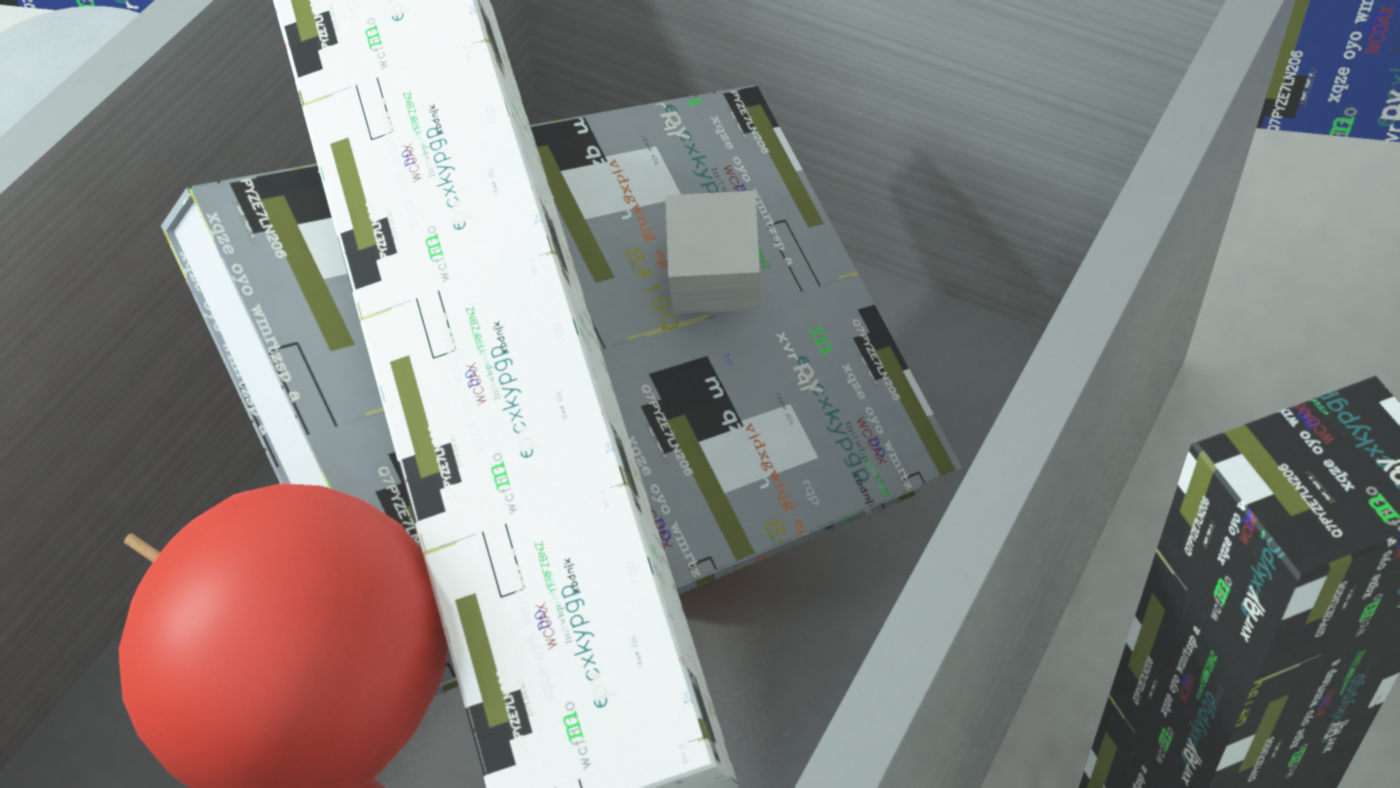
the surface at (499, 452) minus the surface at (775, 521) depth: -10.4 cm
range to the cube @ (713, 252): 48.6 cm
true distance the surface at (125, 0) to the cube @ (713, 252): 69.5 cm
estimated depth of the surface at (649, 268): 50.8 cm
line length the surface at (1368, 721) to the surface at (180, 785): 31.7 cm
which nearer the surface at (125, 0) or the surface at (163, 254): the surface at (163, 254)
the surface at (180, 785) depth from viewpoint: 53.4 cm
